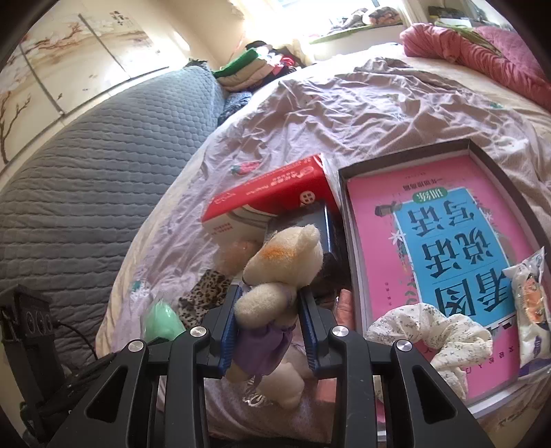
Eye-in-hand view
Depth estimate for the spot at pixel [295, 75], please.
117.6 centimetres

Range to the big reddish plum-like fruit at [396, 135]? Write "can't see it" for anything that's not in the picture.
can't see it

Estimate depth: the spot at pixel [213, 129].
118.1 centimetres

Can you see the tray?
yes

